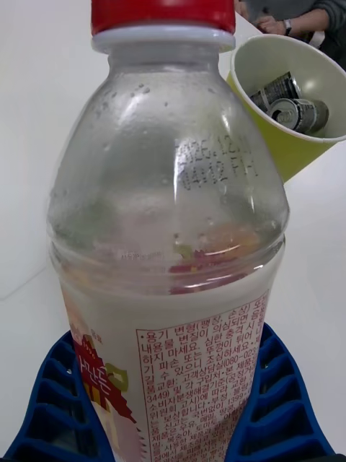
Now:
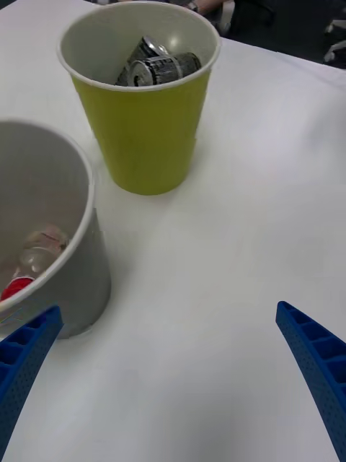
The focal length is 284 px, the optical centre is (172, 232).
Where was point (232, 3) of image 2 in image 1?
[322, 35]
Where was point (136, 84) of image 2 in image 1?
[275, 118]
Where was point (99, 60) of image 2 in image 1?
[242, 77]
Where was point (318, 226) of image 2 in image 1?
out of view
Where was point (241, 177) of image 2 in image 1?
[307, 216]
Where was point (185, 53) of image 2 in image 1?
[318, 100]
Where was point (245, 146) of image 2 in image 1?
[316, 188]
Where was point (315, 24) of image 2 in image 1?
out of view
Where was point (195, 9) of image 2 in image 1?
[289, 27]
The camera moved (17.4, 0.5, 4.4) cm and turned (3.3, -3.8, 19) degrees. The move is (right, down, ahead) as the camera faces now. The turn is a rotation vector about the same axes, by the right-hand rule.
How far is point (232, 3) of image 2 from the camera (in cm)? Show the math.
In image 1: (322, 35)
Lens distortion: small
Corrected for the turn = (322, 35) rotated by (-3.3, 3.8, -19) degrees = (270, 13)
Disparity in x = 270 - 232 = 38 px
Pixels from centre = 270 - 172 = 98 px
Depth = (focal length · move right - pixels from centre · move ahead) / disparity = (284 · 17.4 - 98 · 4.4) / 38 = (4941.6 - 431.2) / 38 = 4510.4 / 38 = 118.7 cm
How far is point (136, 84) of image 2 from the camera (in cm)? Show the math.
In image 1: (275, 118)
Lens distortion: small
Corrected for the turn = (275, 118) rotated by (-3.3, 3.8, -19) degrees = (253, 104)
Disparity in x = 253 - 136 = 117 px
Pixels from centre = 253 - 172 = 81 px
Depth = (focal length · move right - pixels from centre · move ahead) / disparity = (284 · 17.4 - 81 · 4.4) / 117 = (4941.6 - 356.4) / 117 = 4585.2 / 117 = 39.2 cm
